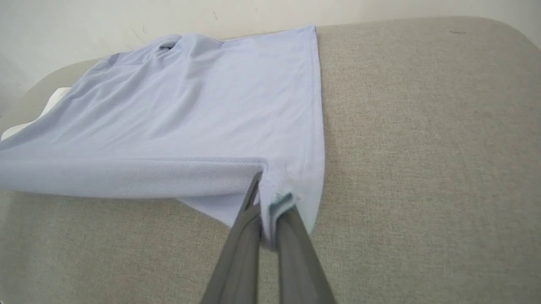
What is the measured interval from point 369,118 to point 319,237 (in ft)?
0.440

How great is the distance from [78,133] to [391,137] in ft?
1.288

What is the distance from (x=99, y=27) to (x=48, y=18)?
0.177 metres

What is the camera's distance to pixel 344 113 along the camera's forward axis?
0.223 meters

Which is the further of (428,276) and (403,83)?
(403,83)

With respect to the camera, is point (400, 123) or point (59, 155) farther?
point (59, 155)

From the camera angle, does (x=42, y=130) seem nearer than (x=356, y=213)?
No

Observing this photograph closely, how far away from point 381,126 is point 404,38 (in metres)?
0.184

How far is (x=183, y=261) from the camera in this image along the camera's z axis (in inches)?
7.08

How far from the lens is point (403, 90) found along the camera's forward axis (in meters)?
0.229

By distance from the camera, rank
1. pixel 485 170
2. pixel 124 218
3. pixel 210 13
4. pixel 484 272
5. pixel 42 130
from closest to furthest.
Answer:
pixel 484 272, pixel 485 170, pixel 124 218, pixel 42 130, pixel 210 13

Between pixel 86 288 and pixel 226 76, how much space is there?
292 millimetres

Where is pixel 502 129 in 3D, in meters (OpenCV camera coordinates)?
(0.222, -0.036, 0.189)

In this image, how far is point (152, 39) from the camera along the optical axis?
23.10 inches

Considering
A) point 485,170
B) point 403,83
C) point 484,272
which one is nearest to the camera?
point 484,272

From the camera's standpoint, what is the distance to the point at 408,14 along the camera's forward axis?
42.5 cm

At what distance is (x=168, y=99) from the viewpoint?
0.934 ft

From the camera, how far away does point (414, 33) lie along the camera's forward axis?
297 mm

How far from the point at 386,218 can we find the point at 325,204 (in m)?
0.049

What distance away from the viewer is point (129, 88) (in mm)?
317

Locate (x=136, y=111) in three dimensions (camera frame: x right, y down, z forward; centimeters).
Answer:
(-18.8, -7.8, 28.4)

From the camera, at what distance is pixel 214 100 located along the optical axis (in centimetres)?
27.0

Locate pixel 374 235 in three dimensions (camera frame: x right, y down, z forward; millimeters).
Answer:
(82, 54, 163)
